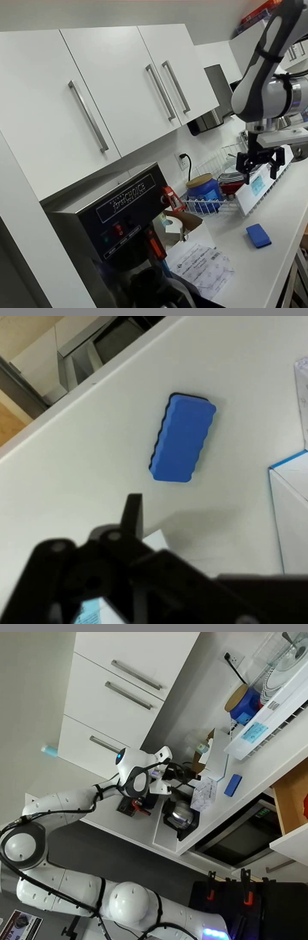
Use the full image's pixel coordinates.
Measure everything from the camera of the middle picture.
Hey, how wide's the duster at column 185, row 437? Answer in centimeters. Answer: Something like 5.6 centimeters.
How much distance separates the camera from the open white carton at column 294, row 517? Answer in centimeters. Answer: Looks like 45.4 centimeters.
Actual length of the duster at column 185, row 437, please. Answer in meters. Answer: I'd guess 0.109 meters.
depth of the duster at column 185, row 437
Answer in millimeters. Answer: I'd say 361 millimeters.
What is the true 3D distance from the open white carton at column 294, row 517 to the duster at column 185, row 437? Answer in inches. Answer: Approximately 8.5 inches.
